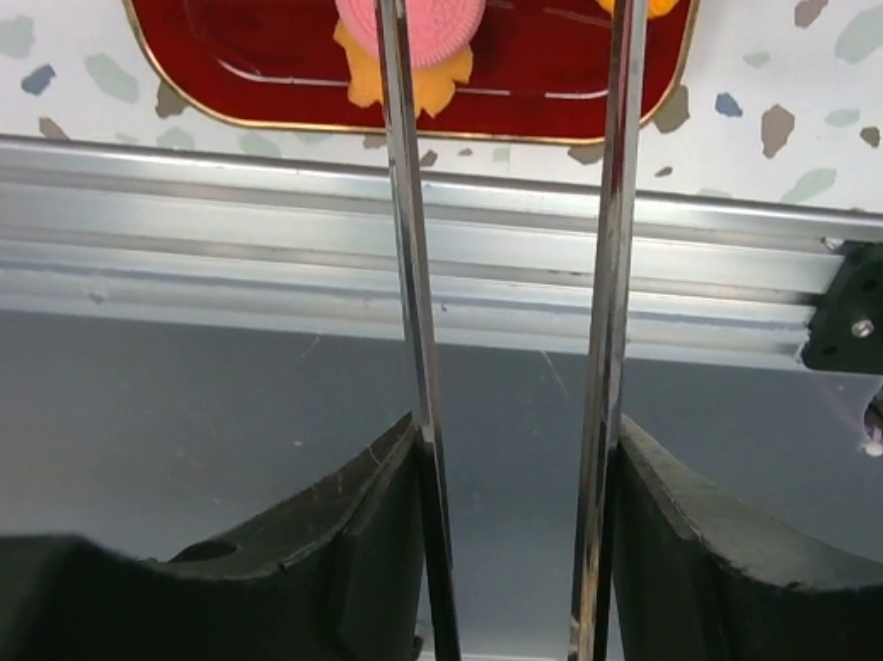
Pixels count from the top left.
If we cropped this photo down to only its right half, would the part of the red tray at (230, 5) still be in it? no
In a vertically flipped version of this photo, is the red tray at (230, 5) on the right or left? left
